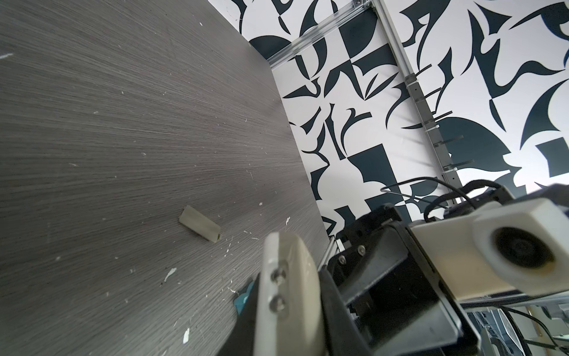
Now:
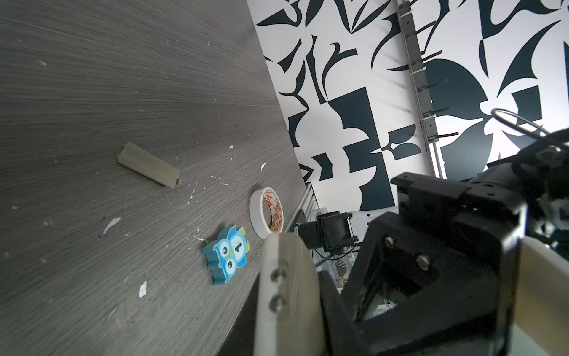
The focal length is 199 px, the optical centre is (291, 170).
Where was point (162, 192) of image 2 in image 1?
[207, 246]
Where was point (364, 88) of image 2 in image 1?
[381, 145]
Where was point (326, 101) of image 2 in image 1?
[346, 157]
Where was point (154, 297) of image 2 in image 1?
[194, 345]
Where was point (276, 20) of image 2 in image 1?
[299, 94]
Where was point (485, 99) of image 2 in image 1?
[508, 151]
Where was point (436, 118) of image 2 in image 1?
[457, 171]
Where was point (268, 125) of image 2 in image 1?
[292, 182]
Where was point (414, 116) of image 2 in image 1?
[434, 169]
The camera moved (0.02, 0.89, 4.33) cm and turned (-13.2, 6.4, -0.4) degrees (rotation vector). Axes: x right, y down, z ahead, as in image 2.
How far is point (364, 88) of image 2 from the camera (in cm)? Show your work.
Match in image 1: (381, 145)
Lens distortion: small, but non-square pixels can throw off triangulation
Depth ≈ 67.5 cm
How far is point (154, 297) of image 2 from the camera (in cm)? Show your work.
Match in image 1: (194, 345)
Lens distortion: small, but non-square pixels can throw off triangulation
Depth ≈ 18.4 cm
